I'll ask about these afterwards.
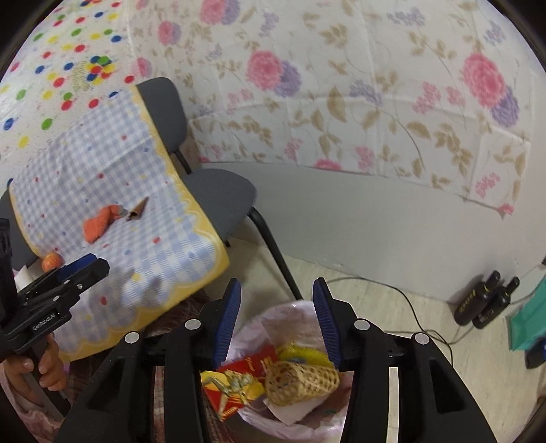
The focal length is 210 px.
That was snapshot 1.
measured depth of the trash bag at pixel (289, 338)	41.6 centimeters
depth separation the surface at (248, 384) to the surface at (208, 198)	8.5 centimeters
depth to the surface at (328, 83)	35.6 centimeters
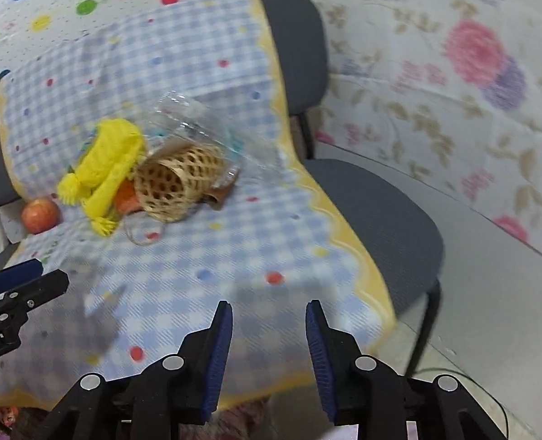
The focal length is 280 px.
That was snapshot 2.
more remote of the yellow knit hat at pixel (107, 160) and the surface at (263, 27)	the surface at (263, 27)
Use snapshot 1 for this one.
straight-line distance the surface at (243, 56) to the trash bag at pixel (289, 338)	69.4 centimeters
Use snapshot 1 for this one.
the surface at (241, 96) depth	48.7 centimeters
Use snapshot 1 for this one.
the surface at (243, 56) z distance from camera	39.3 centimeters
